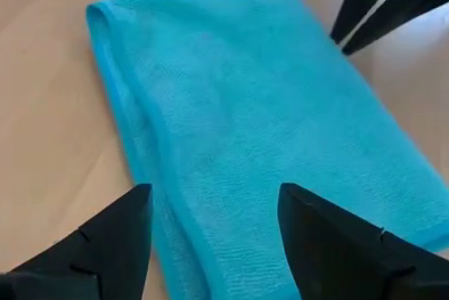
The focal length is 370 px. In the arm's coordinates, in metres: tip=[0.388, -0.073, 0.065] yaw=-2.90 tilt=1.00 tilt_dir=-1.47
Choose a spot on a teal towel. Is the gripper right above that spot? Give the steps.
Teal towel: pixel (250, 111)
Spot straight below the gripper: (170, 271)
Gap right in the picture ≈ 0.043 m
Gap up in the picture ≈ 0.089 m
Picture right, in the arm's axes = (cos(yaw), sin(yaw)) = (cos(-2.90), sin(-2.90)) = (-0.971, -0.239)
Picture up, in the arm's axes = (-sin(yaw), cos(yaw)) = (0.239, -0.971)
Move = gap right * picture right + gap up * picture up = 0.043 * (-0.971, -0.239) + 0.089 * (0.239, -0.971) = (-0.020, -0.097) m
New position = tip + move = (0.388, -0.073) + (-0.020, -0.097) = (0.368, -0.170) m
Length of the move = sqrt((-0.020)^2 + (-0.097)^2) = 0.099 m
Lined up (within 0.02 m)? 0.099 >= 0.02, so no
